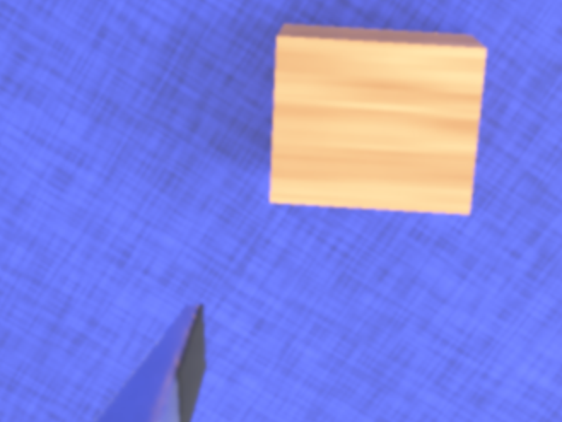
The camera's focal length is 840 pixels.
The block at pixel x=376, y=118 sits 23.5 cm from the camera.
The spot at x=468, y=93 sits 23.0 cm from the camera.
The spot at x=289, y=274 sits 28.3 cm from the camera.
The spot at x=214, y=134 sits 26.9 cm from the camera.
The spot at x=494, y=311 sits 28.2 cm from the camera.
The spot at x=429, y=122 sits 23.4 cm from the camera.
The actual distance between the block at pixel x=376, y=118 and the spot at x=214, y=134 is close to 5.9 cm.
